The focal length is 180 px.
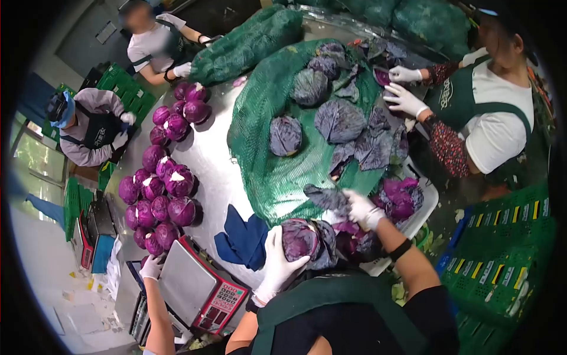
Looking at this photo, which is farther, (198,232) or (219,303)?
(198,232)

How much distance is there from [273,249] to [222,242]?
0.243 meters

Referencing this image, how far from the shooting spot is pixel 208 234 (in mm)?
620

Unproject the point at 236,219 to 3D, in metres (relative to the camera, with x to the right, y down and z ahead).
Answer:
(-0.172, 0.152, 0.601)

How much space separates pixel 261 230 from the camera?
1.847 feet

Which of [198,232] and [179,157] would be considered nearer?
[198,232]

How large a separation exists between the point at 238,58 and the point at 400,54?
0.846 metres

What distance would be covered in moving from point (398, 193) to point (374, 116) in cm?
45.1

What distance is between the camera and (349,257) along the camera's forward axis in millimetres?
837

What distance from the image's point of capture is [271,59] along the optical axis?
616mm

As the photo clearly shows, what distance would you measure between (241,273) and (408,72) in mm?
983

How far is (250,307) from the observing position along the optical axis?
353mm

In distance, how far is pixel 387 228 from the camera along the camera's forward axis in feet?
1.216

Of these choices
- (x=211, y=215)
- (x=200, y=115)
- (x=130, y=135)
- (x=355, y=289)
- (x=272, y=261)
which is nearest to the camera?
(x=355, y=289)

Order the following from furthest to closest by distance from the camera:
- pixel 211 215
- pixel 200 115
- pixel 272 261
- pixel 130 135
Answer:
pixel 130 135 → pixel 200 115 → pixel 211 215 → pixel 272 261

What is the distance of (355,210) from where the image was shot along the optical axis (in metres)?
0.454

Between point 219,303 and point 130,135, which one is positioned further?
point 130,135

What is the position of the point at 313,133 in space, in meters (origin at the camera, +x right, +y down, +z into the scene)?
(0.098, -0.147, 0.634)

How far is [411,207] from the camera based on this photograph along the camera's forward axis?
2.569 feet

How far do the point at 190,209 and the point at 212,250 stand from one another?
0.566 ft

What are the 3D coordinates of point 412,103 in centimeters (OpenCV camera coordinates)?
(43.3, -24.3, 47.5)

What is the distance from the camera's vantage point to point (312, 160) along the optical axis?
61.4 cm

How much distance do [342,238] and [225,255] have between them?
0.653m
